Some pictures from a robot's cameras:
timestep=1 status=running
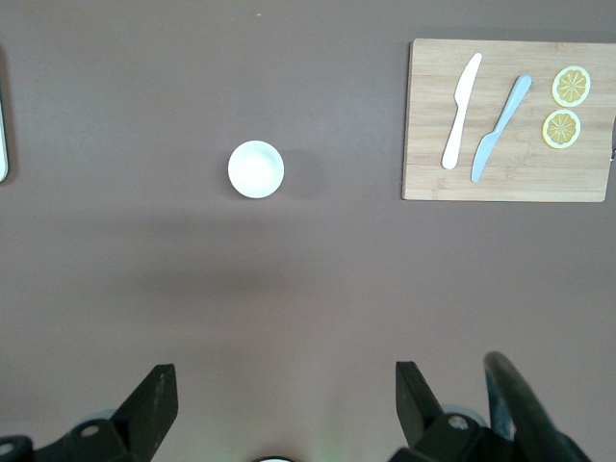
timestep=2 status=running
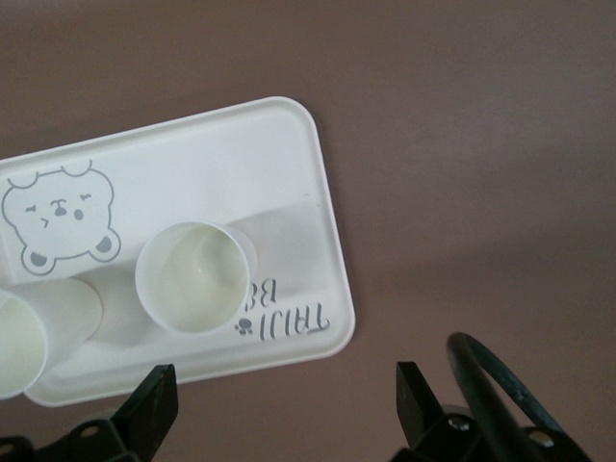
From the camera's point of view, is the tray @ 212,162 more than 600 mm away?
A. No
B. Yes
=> A.
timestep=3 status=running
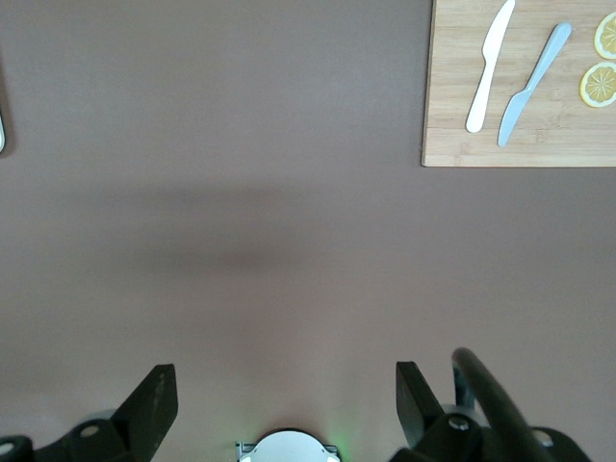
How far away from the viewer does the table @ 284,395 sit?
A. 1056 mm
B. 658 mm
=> B.
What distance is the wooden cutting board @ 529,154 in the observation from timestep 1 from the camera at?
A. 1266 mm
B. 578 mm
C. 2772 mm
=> B.
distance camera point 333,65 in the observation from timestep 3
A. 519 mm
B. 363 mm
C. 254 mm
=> A.
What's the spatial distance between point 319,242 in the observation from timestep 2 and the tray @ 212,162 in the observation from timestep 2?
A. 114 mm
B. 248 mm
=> A.
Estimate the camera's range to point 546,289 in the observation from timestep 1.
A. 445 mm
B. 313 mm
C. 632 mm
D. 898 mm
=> C.
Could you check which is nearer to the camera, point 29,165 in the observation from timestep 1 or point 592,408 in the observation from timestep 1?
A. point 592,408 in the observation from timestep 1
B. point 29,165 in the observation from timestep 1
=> B.
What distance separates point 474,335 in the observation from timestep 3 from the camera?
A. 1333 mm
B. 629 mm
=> B.
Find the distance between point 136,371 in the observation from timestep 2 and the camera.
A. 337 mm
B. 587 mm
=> A.
